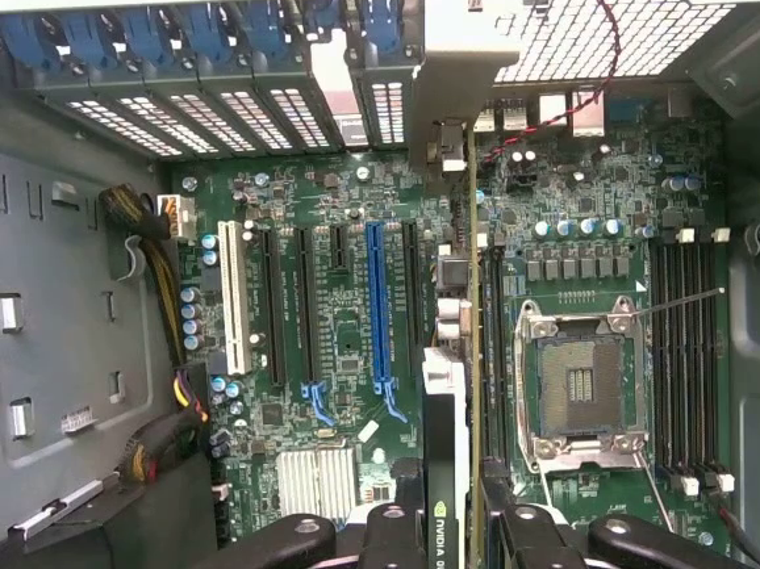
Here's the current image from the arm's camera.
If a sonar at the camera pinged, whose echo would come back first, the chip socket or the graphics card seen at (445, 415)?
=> the graphics card
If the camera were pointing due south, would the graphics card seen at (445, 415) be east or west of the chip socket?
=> east
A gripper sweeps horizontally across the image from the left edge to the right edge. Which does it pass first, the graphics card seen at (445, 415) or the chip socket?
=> the graphics card
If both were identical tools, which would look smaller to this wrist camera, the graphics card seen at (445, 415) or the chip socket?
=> the chip socket
